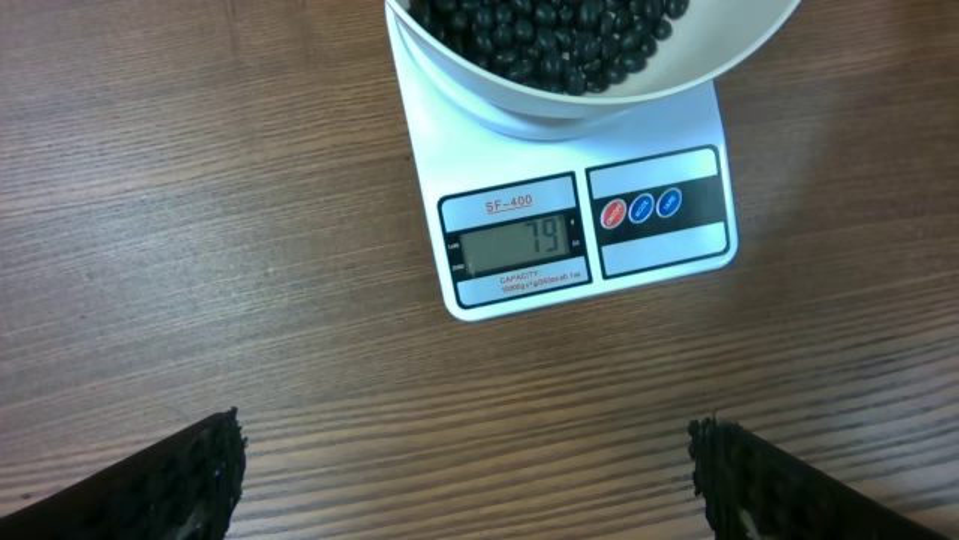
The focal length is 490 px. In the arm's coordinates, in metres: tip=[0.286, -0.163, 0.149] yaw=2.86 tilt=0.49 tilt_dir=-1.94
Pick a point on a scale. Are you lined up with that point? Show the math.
Scale: at (583, 225)
Going straight down, the gripper lands at: (465, 345)
Offset right in the image ≈ 0.057 m
Offset up in the image ≈ 0.060 m
Image right, in the arm's axes = (cos(yaw), sin(yaw)) = (cos(2.86), sin(2.86)) = (-0.961, 0.278)
Image up, in the arm's axes = (-sin(yaw), cos(yaw)) = (-0.278, -0.961)
Move = offset right × image right + offset up × image up = 0.057 × (-0.961, 0.278) + 0.060 × (-0.278, -0.961) = (-0.071, -0.042) m
New position = tip + move = (0.286, -0.163) + (-0.071, -0.042) = (0.215, -0.205) m
Distance to move = √((-0.071)² + (-0.042)²) = 0.082 m
Lined up (within 0.02 m)? 0.082 ≥ 0.02, so no
